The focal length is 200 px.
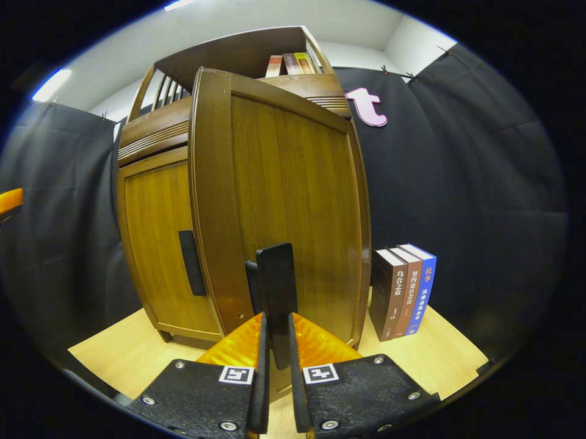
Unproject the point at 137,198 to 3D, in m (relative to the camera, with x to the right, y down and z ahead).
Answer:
(-0.360, -0.059, 0.346)

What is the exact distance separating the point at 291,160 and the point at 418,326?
60.1cm

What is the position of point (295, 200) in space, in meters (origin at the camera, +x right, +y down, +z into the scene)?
(0.003, -0.025, 0.227)

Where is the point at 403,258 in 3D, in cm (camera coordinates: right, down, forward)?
(28.1, 10.7, 42.7)

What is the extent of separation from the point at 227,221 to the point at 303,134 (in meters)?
0.170

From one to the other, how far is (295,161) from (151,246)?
0.382 m

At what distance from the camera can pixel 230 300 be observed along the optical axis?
15.4cm

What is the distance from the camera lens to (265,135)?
0.647 feet

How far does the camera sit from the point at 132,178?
341 millimetres

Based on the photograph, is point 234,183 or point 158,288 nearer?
point 234,183

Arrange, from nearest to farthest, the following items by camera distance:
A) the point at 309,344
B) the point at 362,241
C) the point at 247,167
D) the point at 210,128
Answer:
the point at 309,344, the point at 210,128, the point at 247,167, the point at 362,241

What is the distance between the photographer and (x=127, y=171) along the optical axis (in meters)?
0.335

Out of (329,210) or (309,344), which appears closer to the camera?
(309,344)

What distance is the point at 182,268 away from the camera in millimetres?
364

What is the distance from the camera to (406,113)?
2.677ft

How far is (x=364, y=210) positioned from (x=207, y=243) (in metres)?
0.281

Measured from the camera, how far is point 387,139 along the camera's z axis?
2.757 feet

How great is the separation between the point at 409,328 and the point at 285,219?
54.1 cm

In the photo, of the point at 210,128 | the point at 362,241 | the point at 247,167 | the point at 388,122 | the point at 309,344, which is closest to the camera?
the point at 309,344

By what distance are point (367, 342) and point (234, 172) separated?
60.4cm

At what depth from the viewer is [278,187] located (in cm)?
21.0

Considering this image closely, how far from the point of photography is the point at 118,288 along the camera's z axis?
688 millimetres
